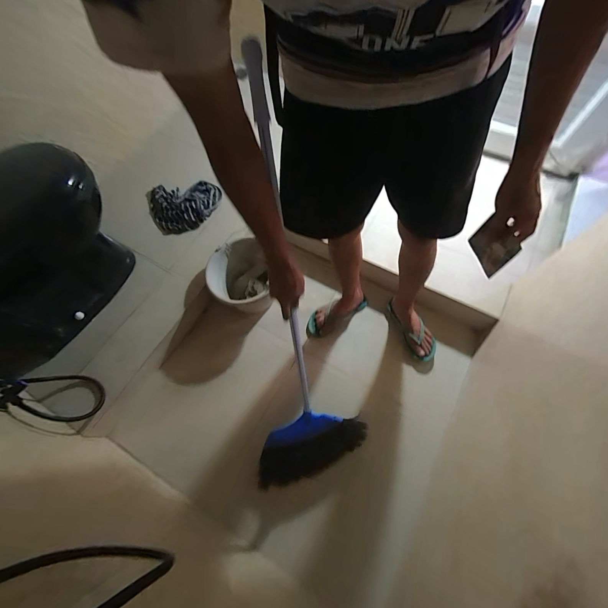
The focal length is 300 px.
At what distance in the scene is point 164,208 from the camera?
124.8 cm

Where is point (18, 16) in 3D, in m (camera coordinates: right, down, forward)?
(-0.922, -0.927, 0.974)

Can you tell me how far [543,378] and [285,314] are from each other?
0.589 m

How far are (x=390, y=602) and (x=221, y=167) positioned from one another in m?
1.060

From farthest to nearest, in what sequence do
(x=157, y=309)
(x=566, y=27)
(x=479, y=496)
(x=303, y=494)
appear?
(x=157, y=309) > (x=303, y=494) > (x=479, y=496) > (x=566, y=27)

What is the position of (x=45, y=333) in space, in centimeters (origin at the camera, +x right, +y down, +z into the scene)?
(-87.1, 9.9, 101.7)

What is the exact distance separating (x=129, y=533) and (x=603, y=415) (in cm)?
116.6

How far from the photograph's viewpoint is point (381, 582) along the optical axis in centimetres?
79.9

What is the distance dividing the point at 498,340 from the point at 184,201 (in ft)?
4.184

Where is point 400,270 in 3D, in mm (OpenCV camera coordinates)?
(299, -104, 932)

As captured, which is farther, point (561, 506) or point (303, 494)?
point (303, 494)

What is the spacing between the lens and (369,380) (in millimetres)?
1067

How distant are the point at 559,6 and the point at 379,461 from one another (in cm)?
110.3

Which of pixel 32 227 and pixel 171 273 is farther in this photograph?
pixel 171 273

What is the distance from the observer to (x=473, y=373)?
3.353 ft

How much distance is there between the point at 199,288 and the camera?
1.137 m

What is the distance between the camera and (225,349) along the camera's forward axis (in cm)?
119.0

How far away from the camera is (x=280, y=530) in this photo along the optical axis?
2.999 feet

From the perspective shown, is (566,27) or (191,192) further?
(191,192)

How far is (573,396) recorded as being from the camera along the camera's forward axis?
553 mm

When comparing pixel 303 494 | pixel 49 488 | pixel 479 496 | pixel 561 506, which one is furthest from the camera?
pixel 303 494

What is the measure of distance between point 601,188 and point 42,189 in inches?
72.39

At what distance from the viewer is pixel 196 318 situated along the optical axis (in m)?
1.141
